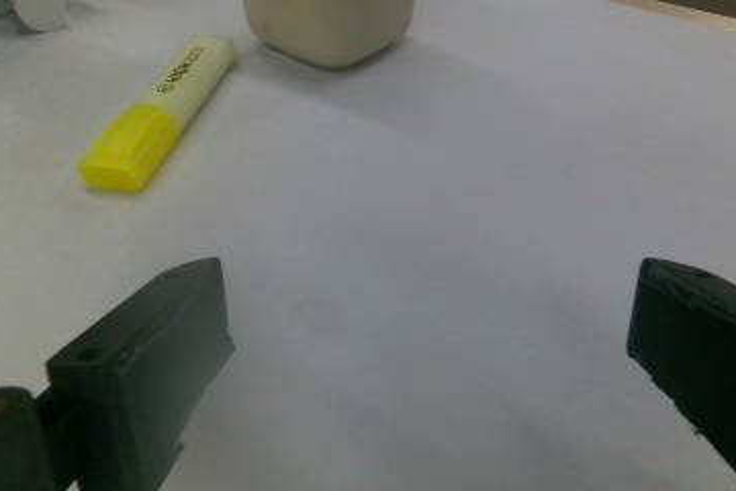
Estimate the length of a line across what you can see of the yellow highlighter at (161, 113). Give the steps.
Physical span ≈ 2.2 cm
Edge pixels: (142, 99), (183, 130)
Apparent span = √((183 - 142)² + (130 - 99)²) = 51 px
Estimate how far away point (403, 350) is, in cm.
13.4
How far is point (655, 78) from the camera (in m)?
0.259
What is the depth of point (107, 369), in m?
0.054
